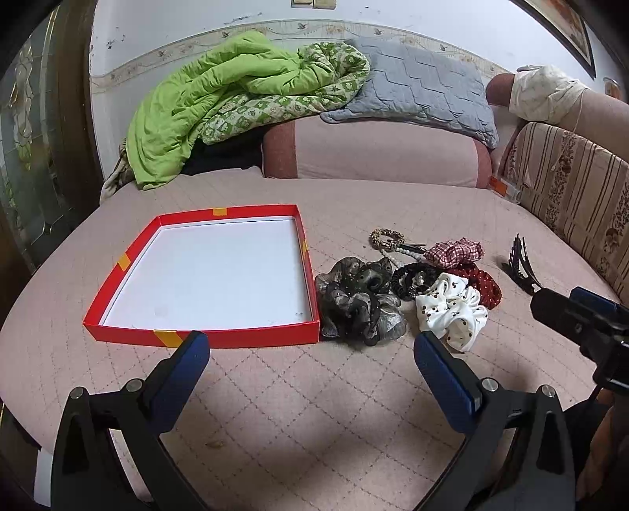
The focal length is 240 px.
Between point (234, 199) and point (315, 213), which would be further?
point (234, 199)

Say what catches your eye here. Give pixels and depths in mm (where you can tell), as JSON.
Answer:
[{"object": "red dotted scrunchie", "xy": [486, 285], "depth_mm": 244}, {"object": "shallow red box", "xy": [118, 273], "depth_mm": 253}, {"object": "black beaded band", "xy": [413, 279]}, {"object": "wooden glass door", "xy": [35, 138]}, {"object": "green quilt", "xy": [220, 102], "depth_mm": 601}, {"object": "grey-black sheer scrunchie", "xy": [360, 305], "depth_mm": 198}]

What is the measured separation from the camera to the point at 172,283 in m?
0.267

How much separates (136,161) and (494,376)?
2.992 feet

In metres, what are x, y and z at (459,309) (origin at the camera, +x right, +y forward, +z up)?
(0.136, 0.192, -0.043)

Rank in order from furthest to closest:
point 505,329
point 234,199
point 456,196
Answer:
1. point 456,196
2. point 234,199
3. point 505,329

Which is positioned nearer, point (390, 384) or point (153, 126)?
point (390, 384)

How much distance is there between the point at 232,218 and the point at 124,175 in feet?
2.013

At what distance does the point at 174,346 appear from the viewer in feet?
0.636

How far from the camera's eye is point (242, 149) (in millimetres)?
662

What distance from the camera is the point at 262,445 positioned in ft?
0.451

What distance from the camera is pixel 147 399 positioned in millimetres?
55

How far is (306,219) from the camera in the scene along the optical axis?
42.4 cm

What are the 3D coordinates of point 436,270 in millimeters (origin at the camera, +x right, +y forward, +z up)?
(158, 280, -10)

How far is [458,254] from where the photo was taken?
258 millimetres

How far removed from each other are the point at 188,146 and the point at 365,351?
0.741 m

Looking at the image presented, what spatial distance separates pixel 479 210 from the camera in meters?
0.502

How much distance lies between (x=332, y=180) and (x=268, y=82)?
36.8 centimetres
